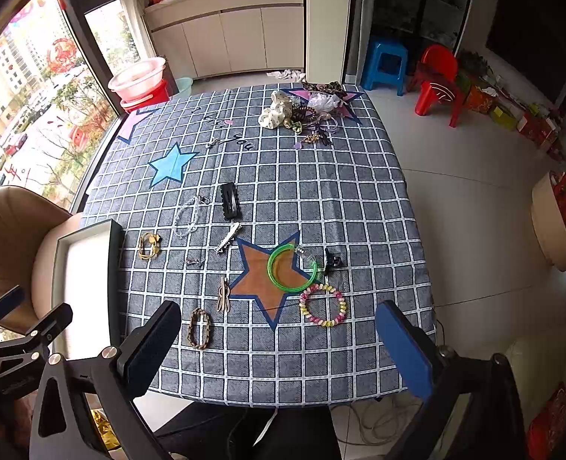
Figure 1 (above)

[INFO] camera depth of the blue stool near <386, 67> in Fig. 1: 128.0 centimeters
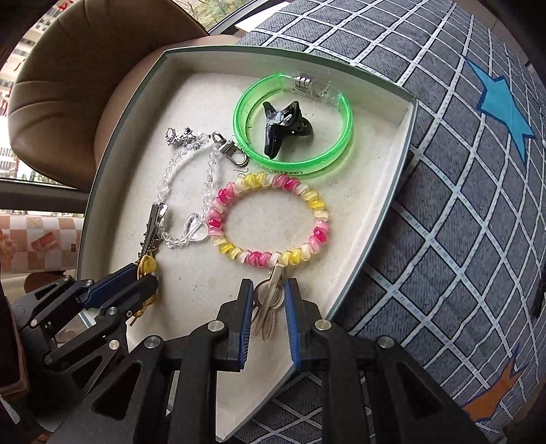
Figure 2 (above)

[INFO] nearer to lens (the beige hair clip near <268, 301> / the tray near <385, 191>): the tray
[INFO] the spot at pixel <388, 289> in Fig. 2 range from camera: 11.5 centimeters
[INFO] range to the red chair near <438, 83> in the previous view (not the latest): 107.0 centimeters
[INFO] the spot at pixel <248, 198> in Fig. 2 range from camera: 13.3 centimeters
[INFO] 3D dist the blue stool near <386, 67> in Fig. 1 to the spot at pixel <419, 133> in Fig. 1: 59.1 centimeters
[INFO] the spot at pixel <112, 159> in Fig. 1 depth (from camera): 49.4 centimeters
